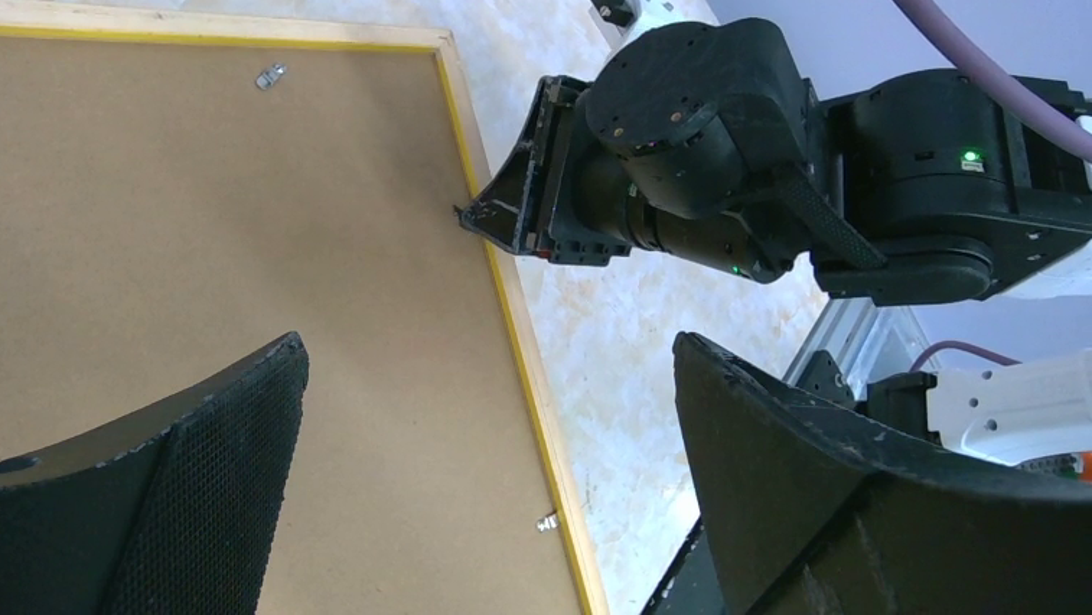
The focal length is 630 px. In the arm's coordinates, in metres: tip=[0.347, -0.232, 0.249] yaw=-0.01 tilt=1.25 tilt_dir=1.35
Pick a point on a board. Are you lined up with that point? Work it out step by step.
Board: at (172, 211)
Spot straight below the gripper: (264, 420)
Gap right in the picture ≈ -0.062 m
Gap up in the picture ≈ 0.105 m
Picture right, in the arm's axes = (cos(yaw), sin(yaw)) = (cos(-0.01), sin(-0.01)) = (1.000, -0.010)
Picture up, in the arm's axes = (-sin(yaw), cos(yaw)) = (0.010, 1.000)
Move = gap right * picture right + gap up * picture up = -0.062 * (1.000, -0.010) + 0.105 * (0.010, 1.000) = (-0.061, 0.106) m
Target = tip + move = (0.347, -0.232) + (-0.061, 0.106) = (0.286, -0.126) m
Length of the move = sqrt((-0.061)^2 + 0.106^2) = 0.122 m
Lined up (within 0.02 m)? 0.122 >= 0.02, so no
